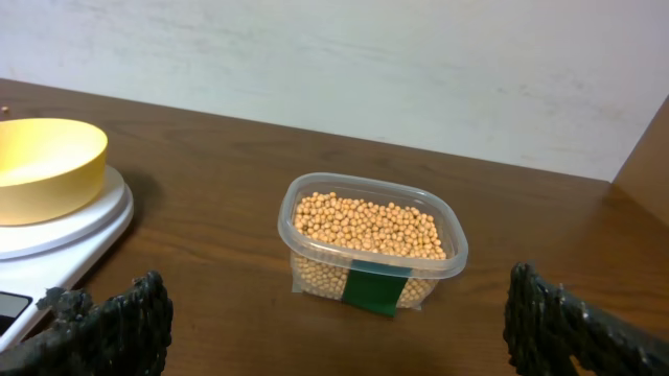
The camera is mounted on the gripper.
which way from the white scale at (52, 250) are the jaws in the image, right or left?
Right.

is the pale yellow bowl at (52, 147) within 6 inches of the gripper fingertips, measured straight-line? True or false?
False.

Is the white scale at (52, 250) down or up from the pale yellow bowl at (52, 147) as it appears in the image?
Down.

